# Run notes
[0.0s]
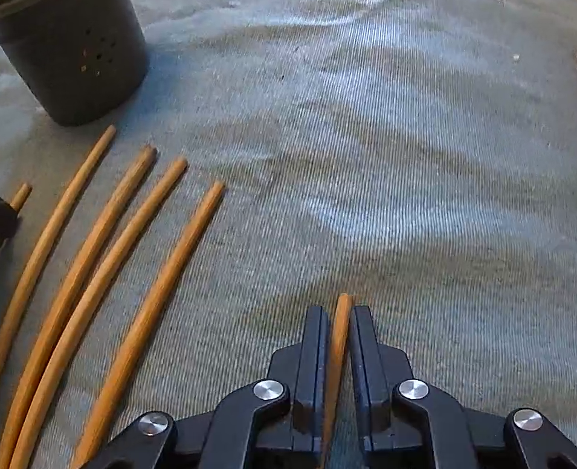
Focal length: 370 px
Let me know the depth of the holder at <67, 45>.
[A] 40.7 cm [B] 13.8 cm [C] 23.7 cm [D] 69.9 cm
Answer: B
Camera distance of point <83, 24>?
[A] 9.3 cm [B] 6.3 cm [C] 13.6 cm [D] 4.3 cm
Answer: C
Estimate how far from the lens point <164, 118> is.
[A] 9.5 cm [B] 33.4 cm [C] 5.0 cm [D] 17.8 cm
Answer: D
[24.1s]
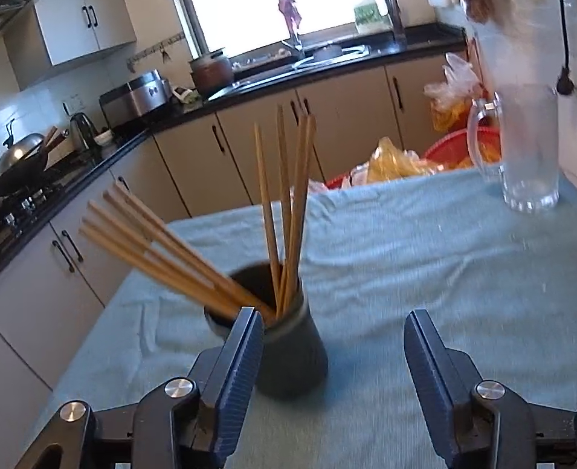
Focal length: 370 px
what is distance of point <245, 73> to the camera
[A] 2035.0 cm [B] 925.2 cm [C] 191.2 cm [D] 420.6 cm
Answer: C
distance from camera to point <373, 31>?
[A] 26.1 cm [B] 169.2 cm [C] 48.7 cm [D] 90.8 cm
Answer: B
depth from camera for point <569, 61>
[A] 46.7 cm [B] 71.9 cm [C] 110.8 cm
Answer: A
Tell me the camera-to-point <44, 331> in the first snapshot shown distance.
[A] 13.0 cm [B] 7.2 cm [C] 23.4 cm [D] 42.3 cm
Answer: A
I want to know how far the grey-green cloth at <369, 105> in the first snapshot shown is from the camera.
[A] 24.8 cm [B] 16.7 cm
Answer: B
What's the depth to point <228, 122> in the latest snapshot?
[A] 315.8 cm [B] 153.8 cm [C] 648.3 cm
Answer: B
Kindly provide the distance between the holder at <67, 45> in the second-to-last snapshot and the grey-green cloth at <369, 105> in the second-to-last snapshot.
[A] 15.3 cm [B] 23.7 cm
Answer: A
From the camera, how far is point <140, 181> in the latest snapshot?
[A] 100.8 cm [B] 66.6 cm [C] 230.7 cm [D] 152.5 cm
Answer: D
